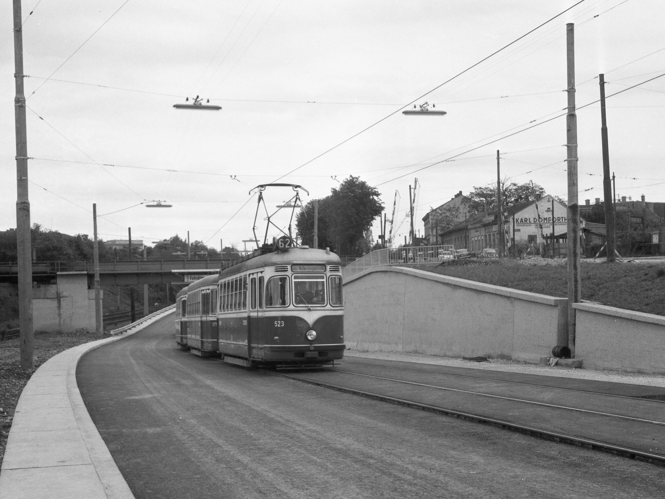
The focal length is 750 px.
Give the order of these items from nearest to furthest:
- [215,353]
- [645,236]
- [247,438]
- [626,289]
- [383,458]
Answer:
[383,458]
[247,438]
[626,289]
[215,353]
[645,236]

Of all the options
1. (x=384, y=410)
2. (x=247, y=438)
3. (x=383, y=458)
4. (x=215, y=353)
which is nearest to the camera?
(x=383, y=458)

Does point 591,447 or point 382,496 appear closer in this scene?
point 382,496

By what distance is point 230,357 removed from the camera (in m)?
22.9

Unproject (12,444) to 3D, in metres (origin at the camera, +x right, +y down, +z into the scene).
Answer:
(-3.63, 2.21, 8.48)

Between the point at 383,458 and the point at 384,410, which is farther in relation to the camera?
the point at 384,410

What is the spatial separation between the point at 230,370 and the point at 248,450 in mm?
12609

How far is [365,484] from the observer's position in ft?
21.1

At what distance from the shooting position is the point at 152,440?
8.98 metres

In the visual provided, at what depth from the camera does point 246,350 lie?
19962 millimetres

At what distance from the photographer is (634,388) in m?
13.2

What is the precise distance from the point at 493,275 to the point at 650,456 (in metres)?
23.4

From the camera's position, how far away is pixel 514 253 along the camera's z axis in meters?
56.3

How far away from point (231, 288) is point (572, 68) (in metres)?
11.5

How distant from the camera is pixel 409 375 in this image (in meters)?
16.9

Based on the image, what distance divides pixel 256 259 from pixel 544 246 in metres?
38.5

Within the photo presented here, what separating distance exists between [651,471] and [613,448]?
77 cm

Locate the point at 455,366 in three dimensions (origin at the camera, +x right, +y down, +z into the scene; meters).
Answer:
(3.39, 3.22, 20.57)

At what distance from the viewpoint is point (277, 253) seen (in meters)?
19.0

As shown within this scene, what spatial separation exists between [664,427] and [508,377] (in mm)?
7194

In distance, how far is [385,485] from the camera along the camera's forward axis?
637 centimetres

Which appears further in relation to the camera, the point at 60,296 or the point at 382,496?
the point at 60,296

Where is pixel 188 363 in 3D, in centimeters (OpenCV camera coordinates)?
(-481, 379, 2492)
